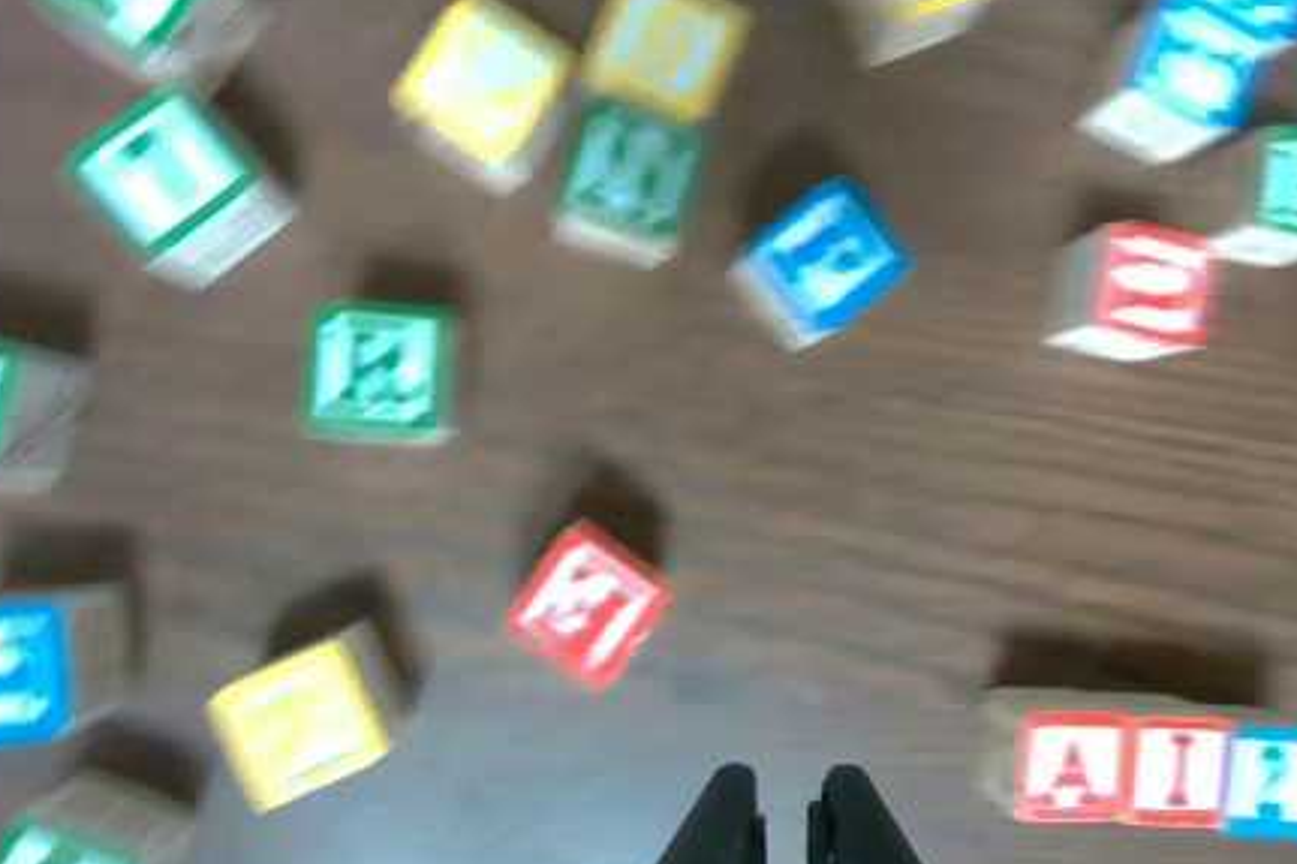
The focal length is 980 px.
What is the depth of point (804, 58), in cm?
27.9
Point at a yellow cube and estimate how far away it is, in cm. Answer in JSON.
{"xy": [669, 34], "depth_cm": 24.2}
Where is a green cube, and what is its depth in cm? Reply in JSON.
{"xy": [636, 161], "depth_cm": 24.0}
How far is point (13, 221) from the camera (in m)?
0.243
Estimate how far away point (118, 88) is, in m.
0.248
